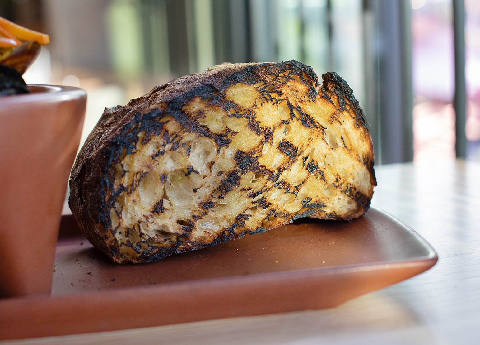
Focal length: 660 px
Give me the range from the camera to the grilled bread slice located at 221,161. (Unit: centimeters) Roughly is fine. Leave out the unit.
26
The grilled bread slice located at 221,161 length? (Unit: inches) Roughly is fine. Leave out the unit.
5
